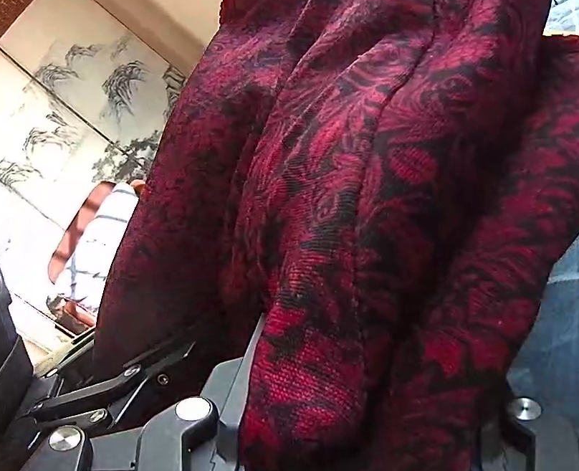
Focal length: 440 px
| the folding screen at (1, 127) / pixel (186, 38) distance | 1.10 m |
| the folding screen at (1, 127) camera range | 1.83 m |
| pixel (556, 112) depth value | 0.09 m |
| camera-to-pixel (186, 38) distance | 2.17 m |
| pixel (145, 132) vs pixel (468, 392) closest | Pixel (468, 392) |
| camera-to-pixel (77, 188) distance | 2.05 m |
